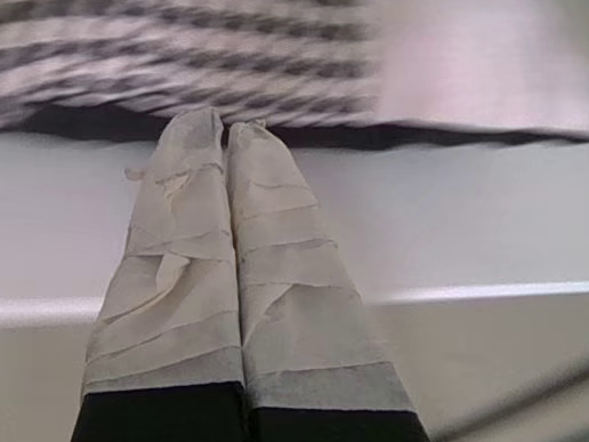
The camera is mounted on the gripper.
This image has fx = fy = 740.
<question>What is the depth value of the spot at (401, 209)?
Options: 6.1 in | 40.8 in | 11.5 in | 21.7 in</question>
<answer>21.7 in</answer>
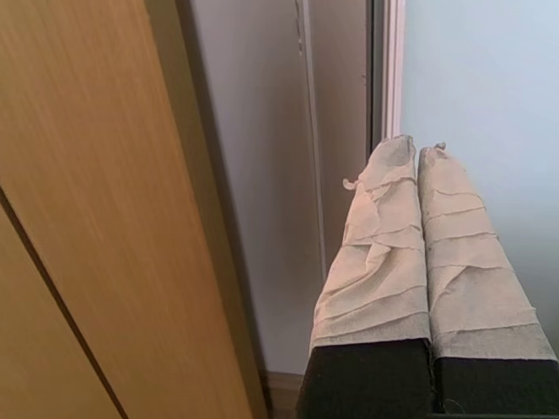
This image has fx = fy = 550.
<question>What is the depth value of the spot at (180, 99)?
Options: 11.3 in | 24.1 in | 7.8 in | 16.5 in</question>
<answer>16.5 in</answer>
